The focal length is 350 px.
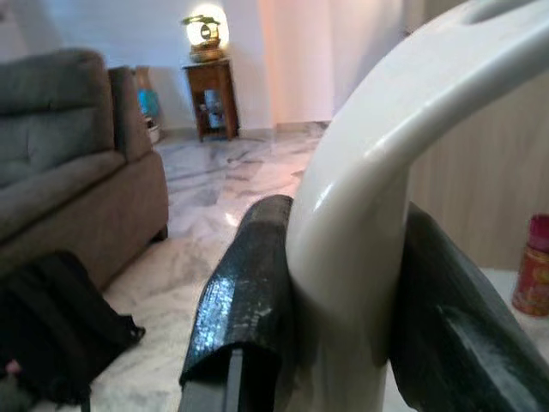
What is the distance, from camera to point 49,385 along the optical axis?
938 millimetres

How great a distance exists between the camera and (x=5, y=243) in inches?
35.86

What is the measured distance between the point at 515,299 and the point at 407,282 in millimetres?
1250

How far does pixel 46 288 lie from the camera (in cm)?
95.6

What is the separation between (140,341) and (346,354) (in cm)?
124.2

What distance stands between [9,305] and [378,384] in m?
1.112

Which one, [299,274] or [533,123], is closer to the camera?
[299,274]

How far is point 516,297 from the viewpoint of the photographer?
104.8 cm

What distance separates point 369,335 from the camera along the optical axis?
0.217 feet

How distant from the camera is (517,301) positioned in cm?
104.7

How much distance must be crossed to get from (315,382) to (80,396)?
3.869ft

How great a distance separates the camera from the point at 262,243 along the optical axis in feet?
0.211

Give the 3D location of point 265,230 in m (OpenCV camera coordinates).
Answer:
(-0.002, 0.006, 0.068)

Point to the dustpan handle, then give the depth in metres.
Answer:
[352, 240], 0.055 metres

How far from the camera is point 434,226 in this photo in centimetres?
7.0

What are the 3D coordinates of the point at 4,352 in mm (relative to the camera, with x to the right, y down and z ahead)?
(-717, 403, 915)

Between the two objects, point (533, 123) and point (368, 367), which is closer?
point (368, 367)
